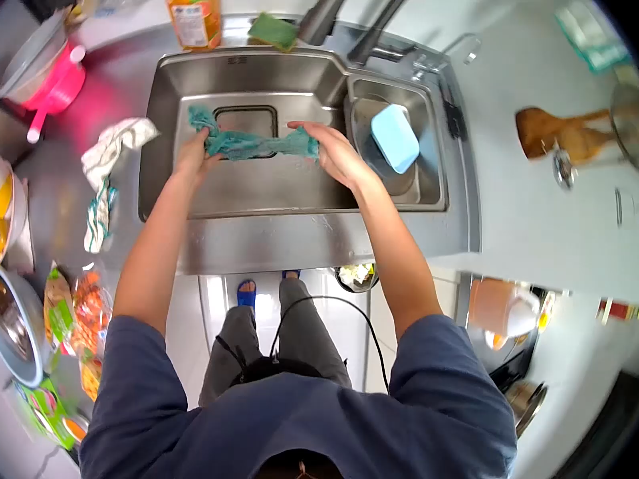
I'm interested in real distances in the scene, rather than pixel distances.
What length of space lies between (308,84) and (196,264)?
1.901 ft

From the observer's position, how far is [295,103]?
2.139ft

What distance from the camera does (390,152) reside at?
57.1 centimetres

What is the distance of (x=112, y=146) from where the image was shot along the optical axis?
33.6cm

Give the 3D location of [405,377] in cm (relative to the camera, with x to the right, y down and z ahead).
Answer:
(10.4, 16.1, 24.4)

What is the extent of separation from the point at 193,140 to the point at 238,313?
601mm

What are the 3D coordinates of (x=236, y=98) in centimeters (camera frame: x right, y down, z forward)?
(-23.3, -41.2, 60.3)

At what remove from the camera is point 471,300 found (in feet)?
1.945

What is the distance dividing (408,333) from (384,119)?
0.501m

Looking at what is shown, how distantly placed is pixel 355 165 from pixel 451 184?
14.95 inches

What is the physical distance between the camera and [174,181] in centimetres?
32.1

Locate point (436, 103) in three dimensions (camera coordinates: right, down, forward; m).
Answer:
(0.341, -0.381, 0.563)

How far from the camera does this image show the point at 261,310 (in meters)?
1.948

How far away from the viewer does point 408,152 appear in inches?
24.13

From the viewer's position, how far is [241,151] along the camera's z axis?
1.274 ft

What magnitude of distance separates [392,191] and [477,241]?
0.273 m

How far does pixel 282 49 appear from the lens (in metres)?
0.442
